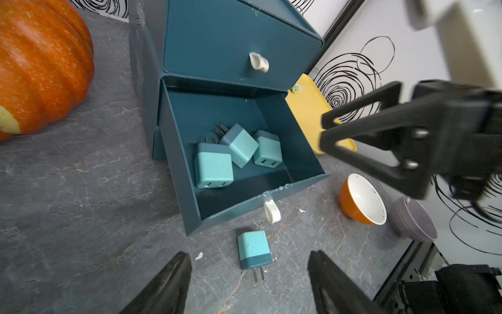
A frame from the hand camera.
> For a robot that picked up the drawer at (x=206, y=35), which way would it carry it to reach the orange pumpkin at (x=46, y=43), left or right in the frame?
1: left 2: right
1
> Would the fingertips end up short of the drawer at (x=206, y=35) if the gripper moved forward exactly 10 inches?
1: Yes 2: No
2
